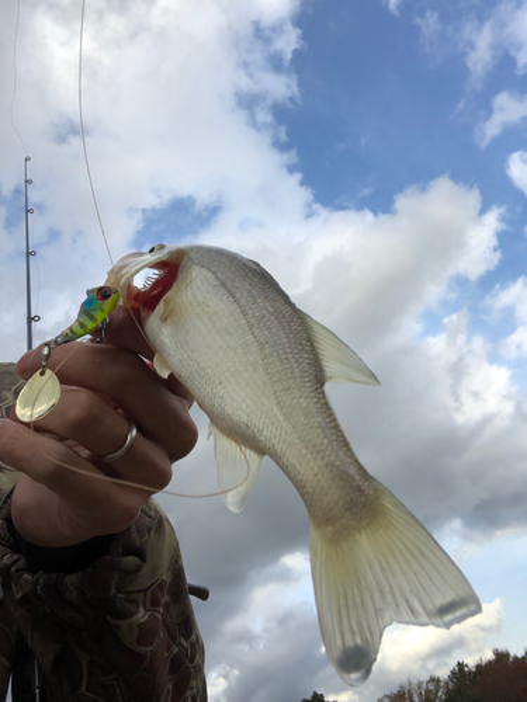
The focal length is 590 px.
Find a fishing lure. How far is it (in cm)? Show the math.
Position in the image: (45, 378)
Opposite edges: (20, 420), (110, 287)
Apparent size = √((110 − 20)² + (420 − 287)²) = 161 px
Actual size ≈ 6.3 cm
Distance = focal length × actual size ÷ apparent size = 590 × 6.3 ÷ 161 = 23.1 cm
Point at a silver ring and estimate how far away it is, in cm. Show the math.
Position in the image: (124, 445)
Opposite edges: (106, 462), (137, 428)
Apparent size = √((137 − 106)² + (462 − 428)²) = 46 px
Actual size ≈ 2.0 cm
Distance = focal length × actual size ÷ apparent size = 590 × 2.0 ÷ 46 = 25.7 cm
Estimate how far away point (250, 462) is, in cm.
21.4
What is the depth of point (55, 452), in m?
0.245
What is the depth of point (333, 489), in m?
0.196
